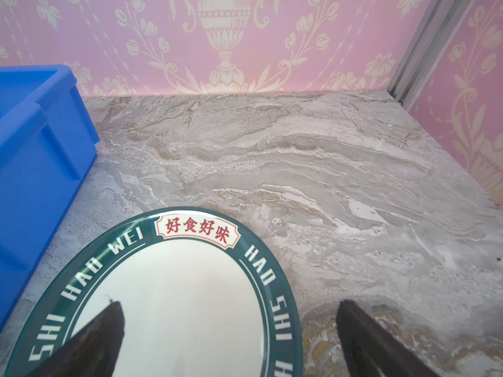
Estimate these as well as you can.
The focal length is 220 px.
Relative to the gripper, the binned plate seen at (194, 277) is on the left.
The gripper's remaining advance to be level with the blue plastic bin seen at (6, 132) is 8.7 cm.
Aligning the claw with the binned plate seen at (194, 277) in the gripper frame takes 2.7 cm left and 5.3 cm down.
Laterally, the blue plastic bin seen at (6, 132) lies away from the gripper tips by 14.9 cm left.
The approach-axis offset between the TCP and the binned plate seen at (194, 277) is 6.6 cm.
